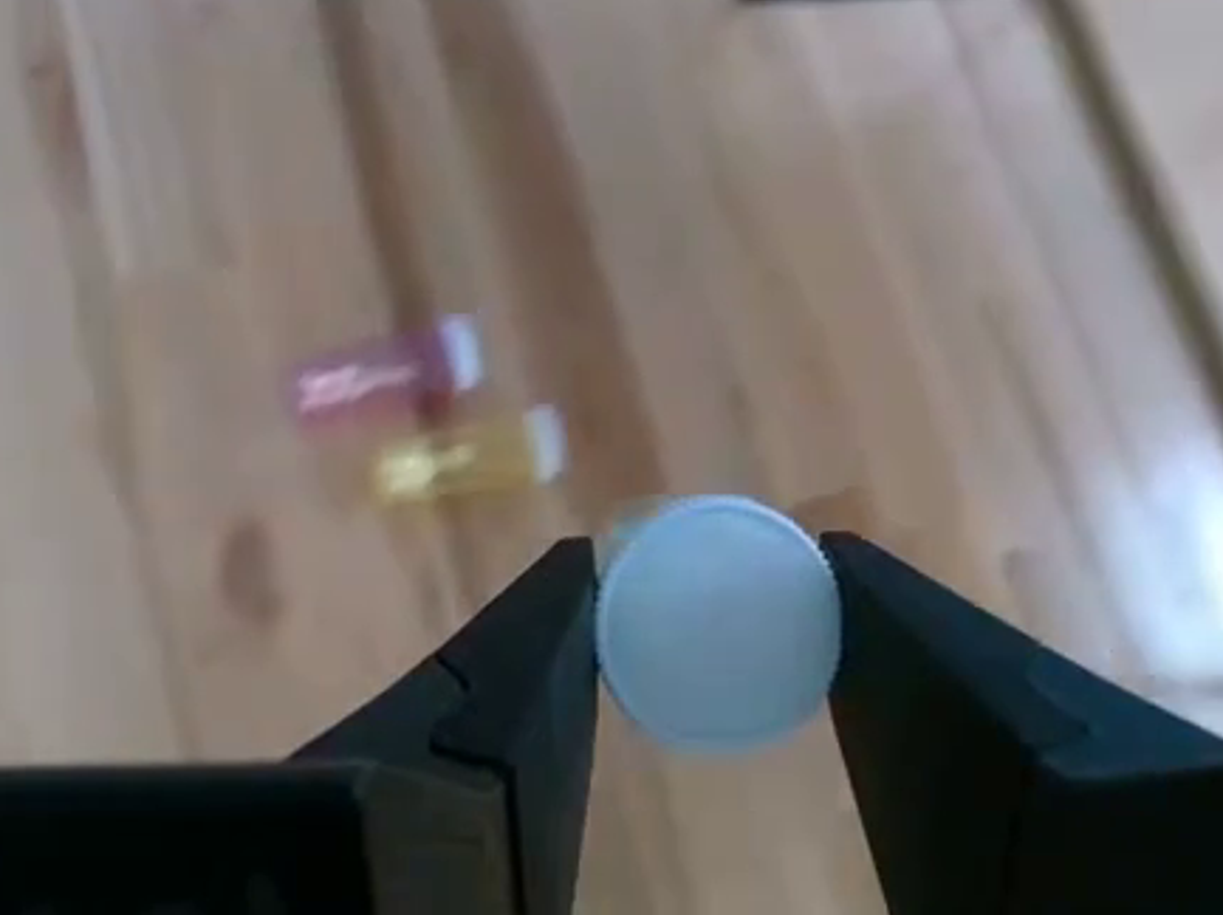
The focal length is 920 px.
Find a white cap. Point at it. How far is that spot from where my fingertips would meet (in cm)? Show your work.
Where the fingertips would meet: pixel (720, 571), depth ~ 10.9 cm
White cap: pixel (716, 614), depth ~ 9.3 cm
Forward = object depth - fingertip depth = 9.3 - 10.9 = -1.6 cm
Right of the fingertips ~ -0.2 cm
Down from the fingertips ~ 0.2 cm
Distance = sqrt(forward**2 + right**2 + down**2) = sqrt((-1.6)**2 + (-0.2)**2 + 0.2**2) = 1.6 cm
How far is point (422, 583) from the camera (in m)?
0.312
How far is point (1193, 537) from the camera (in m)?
0.429
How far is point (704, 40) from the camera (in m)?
0.416
